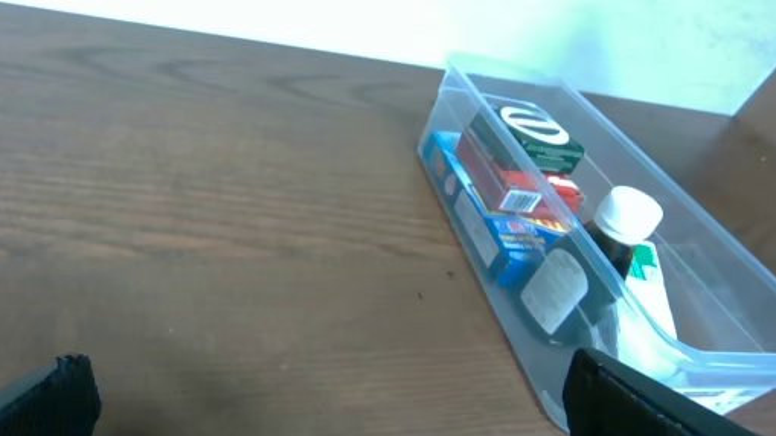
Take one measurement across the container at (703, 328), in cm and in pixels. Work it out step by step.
True size ≈ 29.5 cm
Edges: (427, 126), (729, 410)
Size in pixels = √((729 − 427)² + (410 − 126)²) = 415 px
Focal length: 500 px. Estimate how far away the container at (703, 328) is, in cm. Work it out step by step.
Depth = focal length × true size / size in pixels = 500 × 29.5 / 415 = 35.5 cm
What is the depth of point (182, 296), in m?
0.292
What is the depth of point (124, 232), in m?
0.316
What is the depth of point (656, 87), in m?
0.809
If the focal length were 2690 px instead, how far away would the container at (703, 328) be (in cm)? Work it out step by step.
Depth = focal length × true size / size in pixels = 2690 × 29.5 / 415 = 191.2 cm
